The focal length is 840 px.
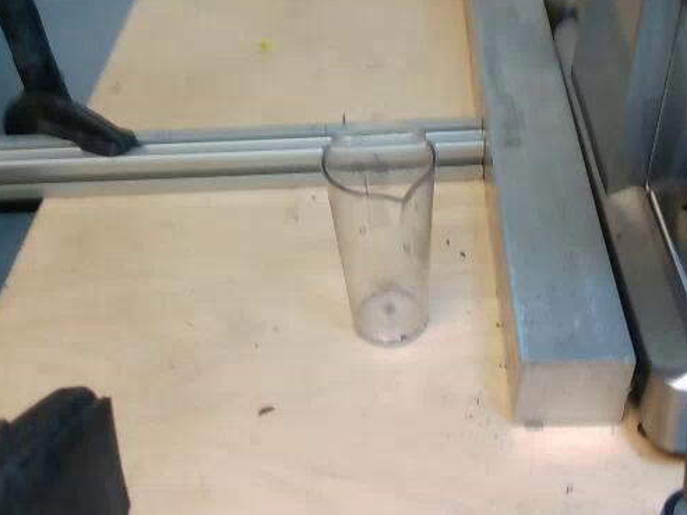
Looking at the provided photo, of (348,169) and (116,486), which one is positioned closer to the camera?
(116,486)

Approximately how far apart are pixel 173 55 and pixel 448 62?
208 millimetres

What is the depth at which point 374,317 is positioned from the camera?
424 mm

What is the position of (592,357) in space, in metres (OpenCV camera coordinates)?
(0.107, 0.043, 0.359)

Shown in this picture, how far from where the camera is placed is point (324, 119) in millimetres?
578

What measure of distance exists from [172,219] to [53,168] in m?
0.083

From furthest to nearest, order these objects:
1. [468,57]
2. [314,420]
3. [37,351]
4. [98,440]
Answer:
[468,57] → [37,351] → [314,420] → [98,440]

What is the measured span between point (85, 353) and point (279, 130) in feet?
0.603

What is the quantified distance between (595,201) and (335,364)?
0.521 ft

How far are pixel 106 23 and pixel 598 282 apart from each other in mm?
960

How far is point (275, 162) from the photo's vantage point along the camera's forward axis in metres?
0.526

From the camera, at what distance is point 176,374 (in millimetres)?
435

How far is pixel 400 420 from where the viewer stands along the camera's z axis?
1.324ft

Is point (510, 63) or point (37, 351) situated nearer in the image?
point (37, 351)

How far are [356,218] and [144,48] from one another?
1.160 feet

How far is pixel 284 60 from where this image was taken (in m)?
0.634

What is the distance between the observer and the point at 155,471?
396 mm

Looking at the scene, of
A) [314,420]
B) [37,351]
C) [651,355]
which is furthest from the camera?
[37,351]

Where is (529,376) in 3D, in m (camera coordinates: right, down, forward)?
(0.082, 0.052, 0.368)

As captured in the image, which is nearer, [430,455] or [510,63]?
[430,455]

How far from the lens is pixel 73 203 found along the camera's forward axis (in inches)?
21.20

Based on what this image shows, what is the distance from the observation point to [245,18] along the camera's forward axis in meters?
0.682

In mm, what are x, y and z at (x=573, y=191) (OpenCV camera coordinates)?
(119, -34, 435)
